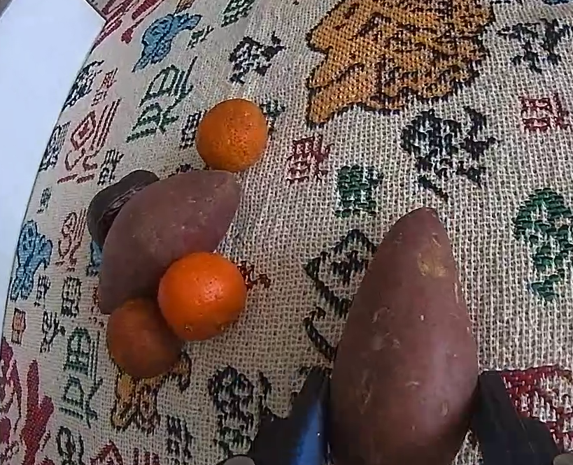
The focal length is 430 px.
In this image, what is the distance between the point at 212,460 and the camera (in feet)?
0.49

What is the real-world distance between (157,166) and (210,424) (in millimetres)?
134

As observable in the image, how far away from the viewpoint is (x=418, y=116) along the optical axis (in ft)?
0.53

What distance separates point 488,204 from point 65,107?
33.6 cm

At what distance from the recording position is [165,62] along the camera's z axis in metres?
0.27

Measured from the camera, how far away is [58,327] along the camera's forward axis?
22.4 centimetres

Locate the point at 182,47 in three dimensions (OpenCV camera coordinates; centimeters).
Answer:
(-7.5, -12.1, 26.3)

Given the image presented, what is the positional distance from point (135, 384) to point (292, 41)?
185 millimetres

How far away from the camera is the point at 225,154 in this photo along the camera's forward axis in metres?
0.18

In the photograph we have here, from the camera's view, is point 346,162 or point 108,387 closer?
point 346,162

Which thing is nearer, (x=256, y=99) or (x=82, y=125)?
(x=256, y=99)

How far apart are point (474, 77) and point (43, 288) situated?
26.7 centimetres

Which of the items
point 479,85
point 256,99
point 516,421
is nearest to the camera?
point 516,421

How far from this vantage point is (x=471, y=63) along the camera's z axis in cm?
15.7

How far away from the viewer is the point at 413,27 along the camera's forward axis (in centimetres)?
18.0

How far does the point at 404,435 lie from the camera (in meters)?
0.09

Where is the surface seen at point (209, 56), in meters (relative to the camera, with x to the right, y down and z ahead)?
(-0.051, -0.104, 0.242)

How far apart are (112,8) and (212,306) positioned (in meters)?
0.37

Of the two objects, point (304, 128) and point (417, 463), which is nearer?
point (417, 463)

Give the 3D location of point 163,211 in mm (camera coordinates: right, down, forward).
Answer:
(-46, -8, 154)

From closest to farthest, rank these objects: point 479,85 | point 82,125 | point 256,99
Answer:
1. point 479,85
2. point 256,99
3. point 82,125

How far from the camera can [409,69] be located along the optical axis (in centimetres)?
17.1

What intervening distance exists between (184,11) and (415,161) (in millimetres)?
229
